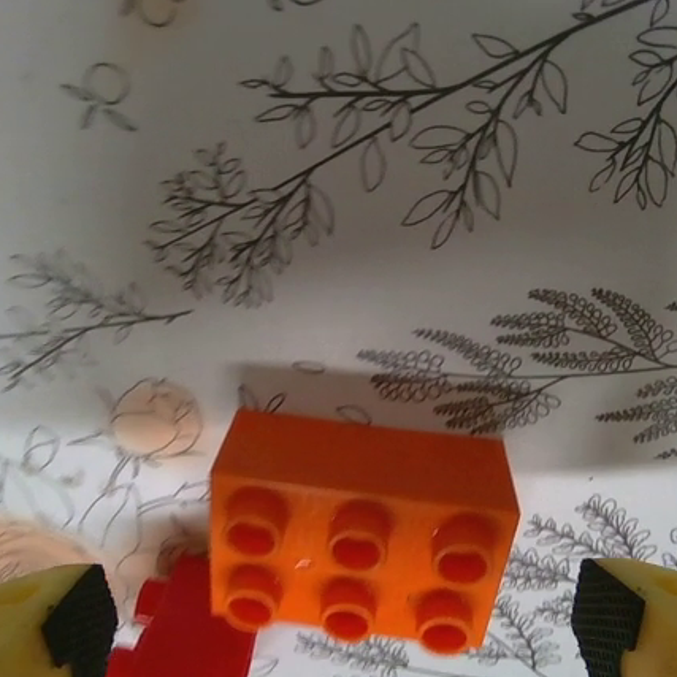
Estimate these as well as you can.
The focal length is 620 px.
If a tool sweeps the oblong orange brick at column 363, row 530 leftward in the camera image, does the oblong orange brick at column 363, row 530 get closer to the red brick at column 183, row 665?
A. yes B. no
Answer:
A. yes
If the arm carries something sideways from the oblong orange brick at column 363, row 530 to the red brick at column 183, row 665, which direction does it move across the picture, right or left?
A. left B. right
Answer:
A. left
